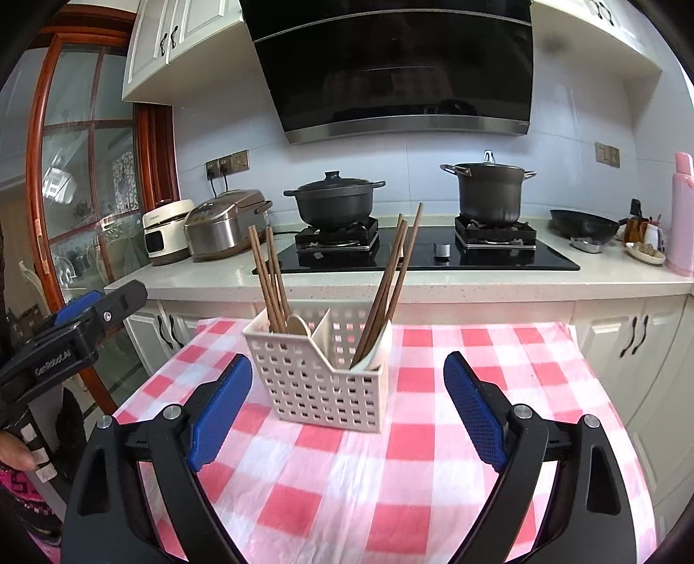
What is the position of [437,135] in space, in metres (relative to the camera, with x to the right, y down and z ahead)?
(0.336, -0.573, 0.860)

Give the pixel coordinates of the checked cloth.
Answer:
(472, 457)

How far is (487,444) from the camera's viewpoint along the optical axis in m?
0.070

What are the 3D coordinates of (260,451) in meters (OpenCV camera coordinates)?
(-0.111, 0.207, 0.276)

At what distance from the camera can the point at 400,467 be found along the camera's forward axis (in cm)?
24.4

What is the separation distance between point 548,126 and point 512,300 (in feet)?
2.913

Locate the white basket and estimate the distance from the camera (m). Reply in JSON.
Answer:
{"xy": [319, 382], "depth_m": 0.273}

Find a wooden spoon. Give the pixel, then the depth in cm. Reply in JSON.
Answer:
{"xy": [299, 325], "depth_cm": 26.7}

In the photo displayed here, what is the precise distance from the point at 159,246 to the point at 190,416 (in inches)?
42.41

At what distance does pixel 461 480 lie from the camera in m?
0.212

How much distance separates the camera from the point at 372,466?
25.1 centimetres

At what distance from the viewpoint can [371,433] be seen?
0.296 metres

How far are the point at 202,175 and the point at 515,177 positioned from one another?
4.357ft

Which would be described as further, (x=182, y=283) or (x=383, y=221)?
(x=383, y=221)

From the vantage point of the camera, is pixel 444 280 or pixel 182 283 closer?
pixel 444 280

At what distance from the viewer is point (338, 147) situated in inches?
37.79

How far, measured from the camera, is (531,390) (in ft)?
0.999

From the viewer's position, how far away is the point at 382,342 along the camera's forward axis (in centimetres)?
27.7

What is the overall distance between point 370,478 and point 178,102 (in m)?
1.706

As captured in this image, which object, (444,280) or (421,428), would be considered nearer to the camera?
(421,428)
